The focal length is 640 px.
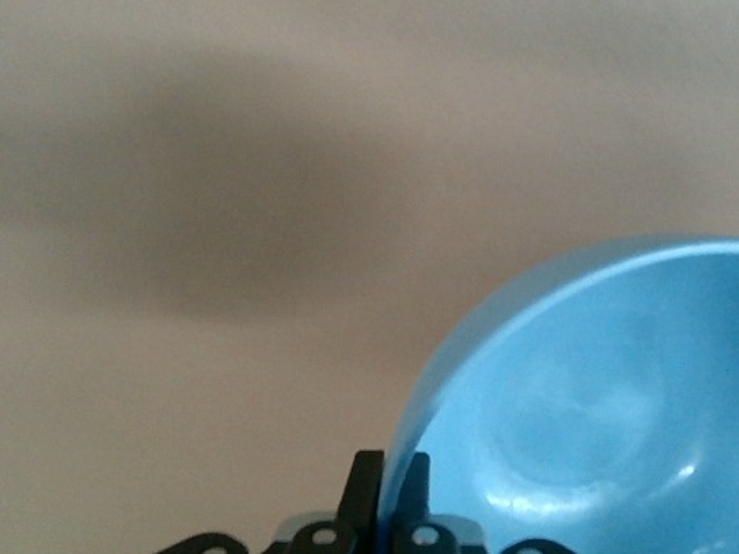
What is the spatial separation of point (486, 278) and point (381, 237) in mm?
67

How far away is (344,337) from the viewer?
14.44 inches

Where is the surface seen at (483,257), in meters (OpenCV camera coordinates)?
(0.064, -0.011, 0.352)

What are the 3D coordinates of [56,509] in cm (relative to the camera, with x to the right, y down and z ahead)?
(-18.9, 14.1, 40.4)

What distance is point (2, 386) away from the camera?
0.353 metres

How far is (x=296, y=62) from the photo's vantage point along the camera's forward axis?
286mm

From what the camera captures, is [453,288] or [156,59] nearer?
[156,59]

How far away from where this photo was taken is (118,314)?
34.0 cm

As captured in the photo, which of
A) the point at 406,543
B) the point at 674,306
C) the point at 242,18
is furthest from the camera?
the point at 242,18

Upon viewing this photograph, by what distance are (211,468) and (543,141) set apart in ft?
0.913

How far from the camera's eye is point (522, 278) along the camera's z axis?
0.143 m

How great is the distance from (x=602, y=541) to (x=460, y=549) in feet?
0.314

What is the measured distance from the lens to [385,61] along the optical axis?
0.291m

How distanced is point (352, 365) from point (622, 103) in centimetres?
20.9

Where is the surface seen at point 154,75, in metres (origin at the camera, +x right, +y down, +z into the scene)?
(-0.092, -0.087, 0.281)

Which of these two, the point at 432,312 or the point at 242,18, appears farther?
the point at 432,312

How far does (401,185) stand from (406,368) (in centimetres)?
11.9

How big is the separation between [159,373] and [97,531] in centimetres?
13.4

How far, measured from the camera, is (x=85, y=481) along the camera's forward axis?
1.297 ft

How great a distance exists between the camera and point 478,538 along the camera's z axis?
12.8cm

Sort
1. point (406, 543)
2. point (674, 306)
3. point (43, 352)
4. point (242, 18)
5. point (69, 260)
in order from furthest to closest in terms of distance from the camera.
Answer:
point (43, 352) → point (69, 260) → point (242, 18) → point (674, 306) → point (406, 543)

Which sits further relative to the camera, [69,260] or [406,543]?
[69,260]

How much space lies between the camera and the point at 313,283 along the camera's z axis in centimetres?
34.6
